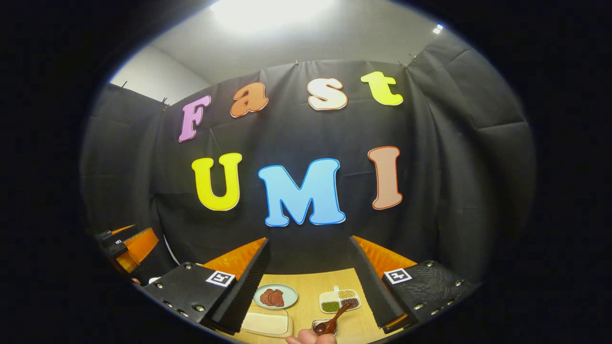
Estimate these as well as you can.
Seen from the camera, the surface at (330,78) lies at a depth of 63 cm.
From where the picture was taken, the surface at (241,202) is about 61 cm away.
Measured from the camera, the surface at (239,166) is 62 cm away.
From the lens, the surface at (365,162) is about 58 cm away.
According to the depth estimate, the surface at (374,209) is 57 cm from the camera.
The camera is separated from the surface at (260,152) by 62 cm.
